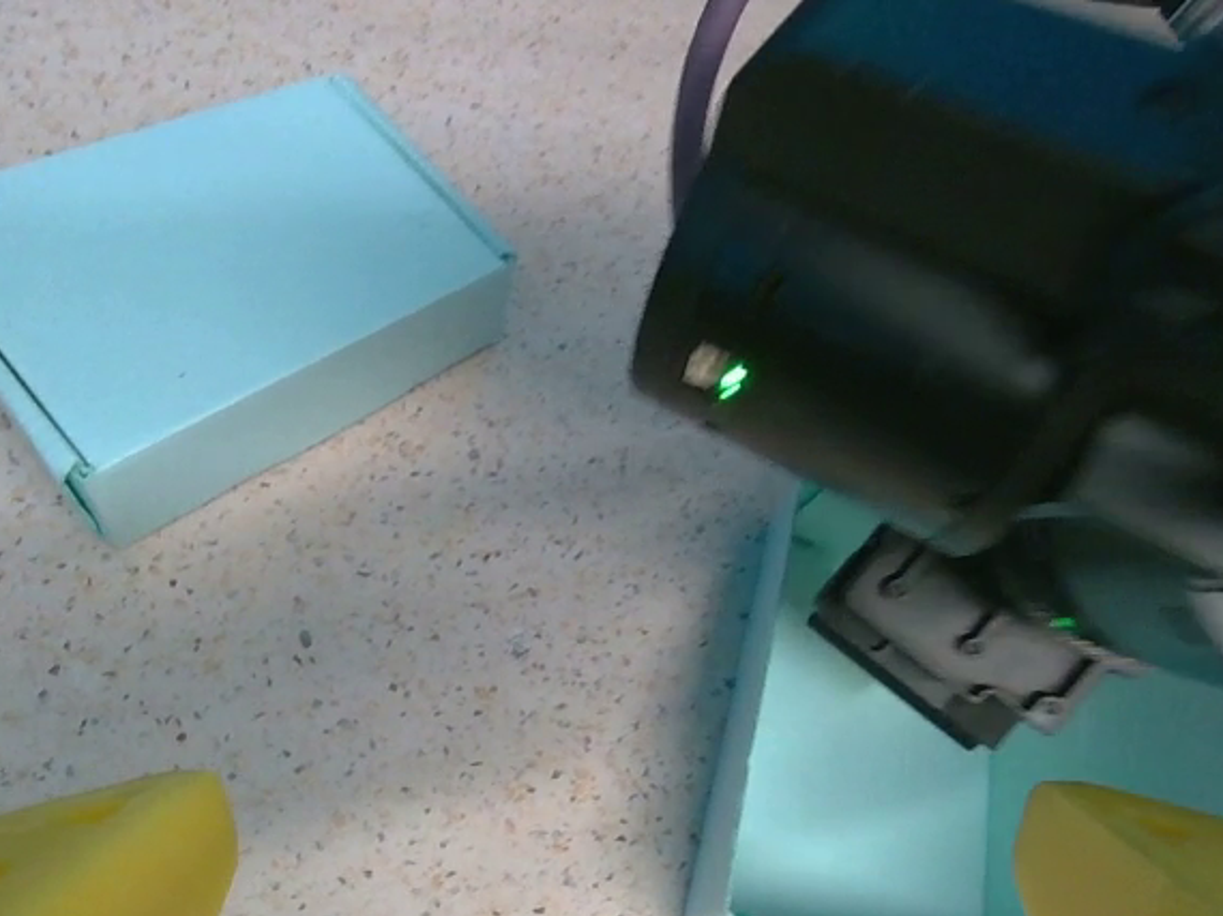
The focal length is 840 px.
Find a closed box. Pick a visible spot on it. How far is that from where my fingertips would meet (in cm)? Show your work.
Where the fingertips would meet: at (622, 820), depth ≈ 9.3 cm
Closed box: at (207, 290), depth ≈ 24.3 cm
Forward = object depth - fingertip depth = 24.3 - 9.3 = 15.0 cm
Right of the fingertips ≈ -12.0 cm
Down from the fingertips ≈ -10.0 cm
Straight-line distance = sqrt(forward^2 + right^2 + down^2) = sqrt(15.0^2 + (-12.0)^2 + (-10.0)^2) = 21.7 cm
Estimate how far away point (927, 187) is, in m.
0.099
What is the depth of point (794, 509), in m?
0.304
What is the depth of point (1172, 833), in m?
0.076
